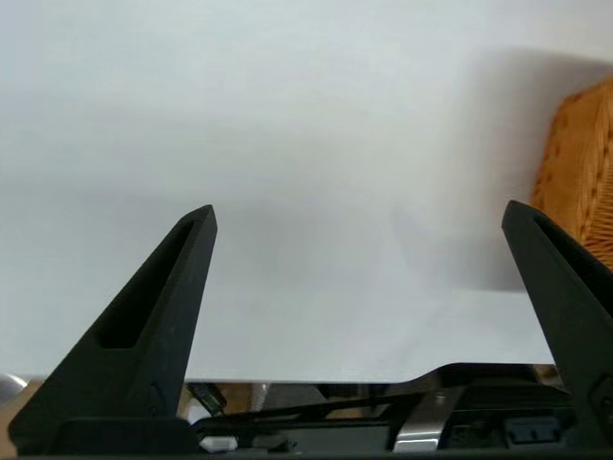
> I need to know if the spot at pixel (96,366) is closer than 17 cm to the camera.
Yes
